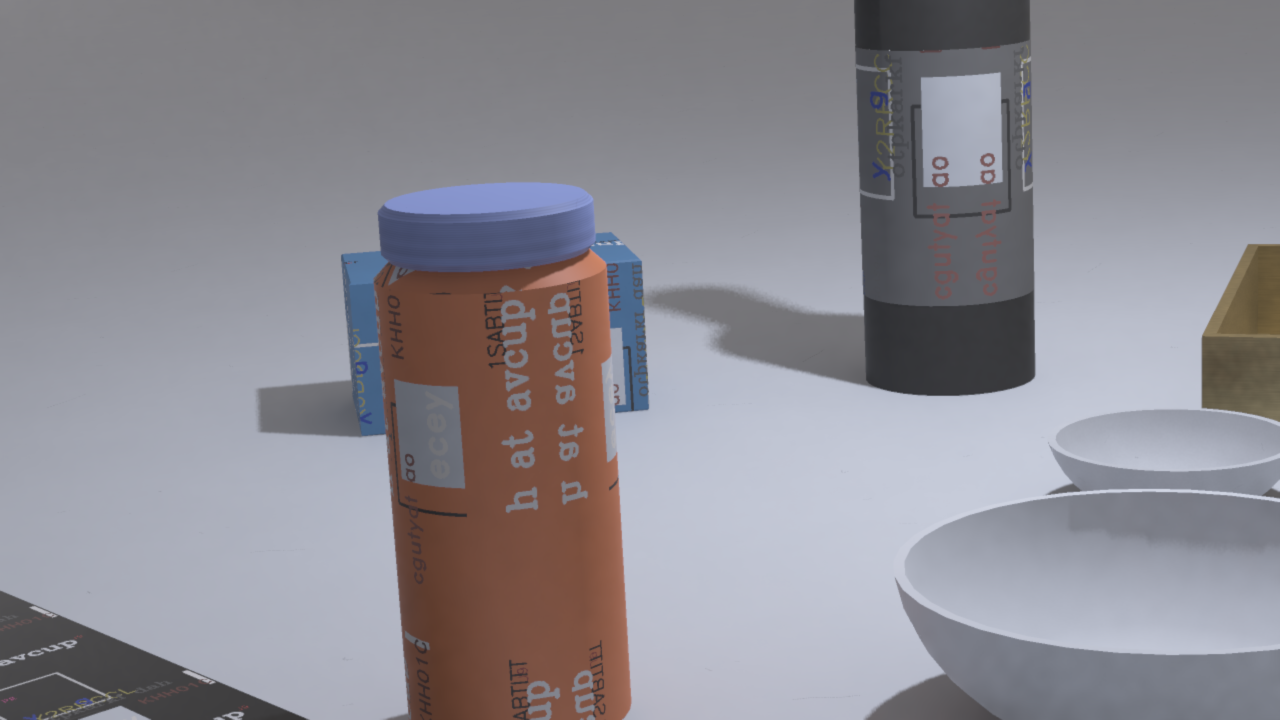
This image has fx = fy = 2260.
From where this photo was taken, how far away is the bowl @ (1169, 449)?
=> 83.7 cm
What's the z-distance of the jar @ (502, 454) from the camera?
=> 58.5 cm
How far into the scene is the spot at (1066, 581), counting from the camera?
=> 66.5 cm
